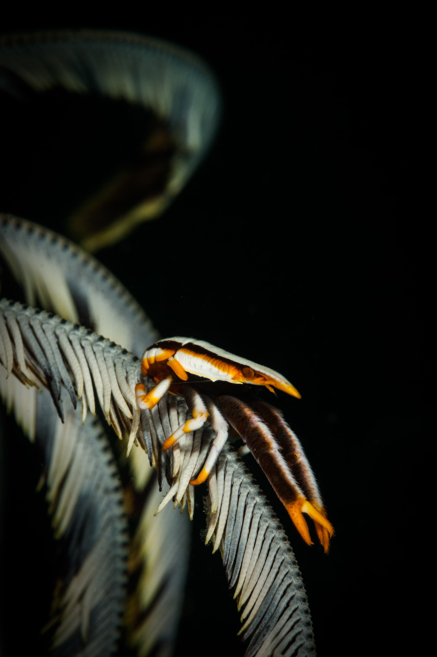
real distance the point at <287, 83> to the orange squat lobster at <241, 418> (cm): 4.0
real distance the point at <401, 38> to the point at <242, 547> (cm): 5.8
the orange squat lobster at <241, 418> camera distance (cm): 3.9
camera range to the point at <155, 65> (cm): 5.3
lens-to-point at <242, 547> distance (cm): 3.9
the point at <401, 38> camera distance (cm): 5.4
